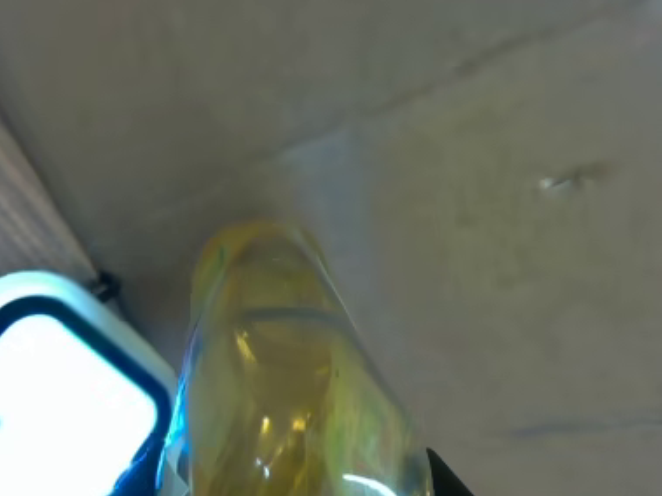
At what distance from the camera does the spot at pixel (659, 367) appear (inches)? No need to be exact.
about 8 inches

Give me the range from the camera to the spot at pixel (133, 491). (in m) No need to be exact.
about 0.07 metres

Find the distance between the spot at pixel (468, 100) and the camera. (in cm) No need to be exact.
about 19 centimetres

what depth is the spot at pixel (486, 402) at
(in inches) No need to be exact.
about 9 inches

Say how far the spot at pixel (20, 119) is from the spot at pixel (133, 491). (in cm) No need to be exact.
about 26 centimetres

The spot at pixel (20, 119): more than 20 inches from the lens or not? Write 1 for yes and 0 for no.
0

